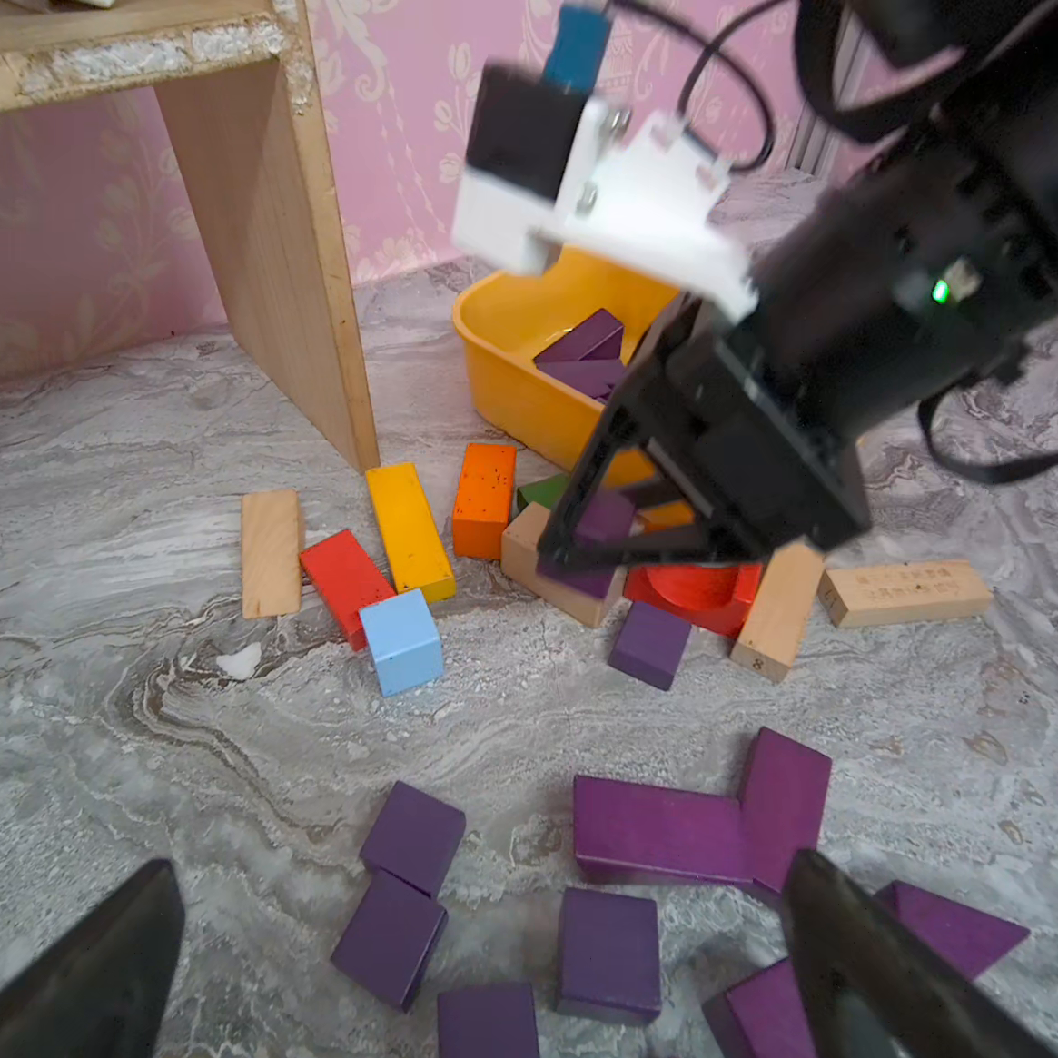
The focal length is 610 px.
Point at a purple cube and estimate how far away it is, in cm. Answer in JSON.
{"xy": [609, 928], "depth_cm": 19.8}
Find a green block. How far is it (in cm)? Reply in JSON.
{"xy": [530, 493], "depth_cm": 35.0}
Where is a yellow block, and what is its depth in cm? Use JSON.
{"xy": [421, 569], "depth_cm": 31.4}
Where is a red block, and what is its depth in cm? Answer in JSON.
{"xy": [337, 561], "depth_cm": 31.8}
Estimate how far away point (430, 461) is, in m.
0.392
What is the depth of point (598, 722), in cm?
27.6
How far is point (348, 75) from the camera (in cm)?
47.7
